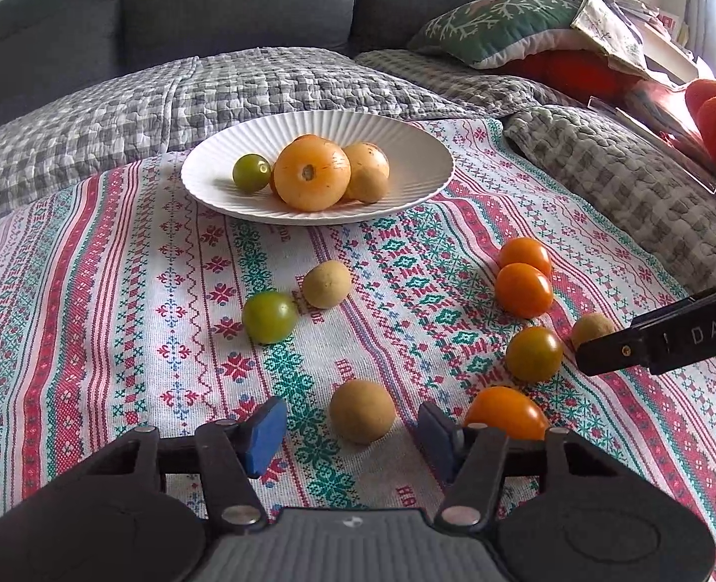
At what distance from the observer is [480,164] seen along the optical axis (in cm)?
36.4

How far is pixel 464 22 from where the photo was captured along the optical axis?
51.3 cm

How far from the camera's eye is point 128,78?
0.573m

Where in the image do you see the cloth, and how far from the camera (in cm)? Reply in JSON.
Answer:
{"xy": [112, 328], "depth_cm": 17.9}

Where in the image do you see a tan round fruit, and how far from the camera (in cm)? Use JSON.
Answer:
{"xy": [361, 410], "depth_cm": 14.1}

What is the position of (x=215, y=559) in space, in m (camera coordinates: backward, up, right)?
(-0.046, -0.043, -0.023)

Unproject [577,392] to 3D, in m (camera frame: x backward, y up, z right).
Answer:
(-0.167, -0.051, 0.116)

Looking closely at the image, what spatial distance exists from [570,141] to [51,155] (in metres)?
0.596

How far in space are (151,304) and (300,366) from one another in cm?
9.6

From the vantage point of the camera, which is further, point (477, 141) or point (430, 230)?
point (477, 141)

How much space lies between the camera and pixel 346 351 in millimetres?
185

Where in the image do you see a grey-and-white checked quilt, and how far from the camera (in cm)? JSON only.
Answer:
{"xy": [112, 113], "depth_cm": 33.2}

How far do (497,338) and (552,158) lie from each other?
30.5 cm

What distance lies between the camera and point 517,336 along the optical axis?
6.91 inches

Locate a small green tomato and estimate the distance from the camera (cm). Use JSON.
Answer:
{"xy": [251, 172], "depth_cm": 25.3}

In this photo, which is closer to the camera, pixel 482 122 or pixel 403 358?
pixel 403 358

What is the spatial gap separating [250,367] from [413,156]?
0.726 feet

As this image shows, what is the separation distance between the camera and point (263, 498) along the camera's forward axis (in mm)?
126

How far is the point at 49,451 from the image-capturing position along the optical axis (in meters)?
0.123

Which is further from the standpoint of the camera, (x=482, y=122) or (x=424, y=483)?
(x=482, y=122)

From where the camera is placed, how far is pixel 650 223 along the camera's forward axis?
0.916 ft

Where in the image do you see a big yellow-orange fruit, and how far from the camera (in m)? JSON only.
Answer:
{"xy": [312, 172], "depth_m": 0.227}
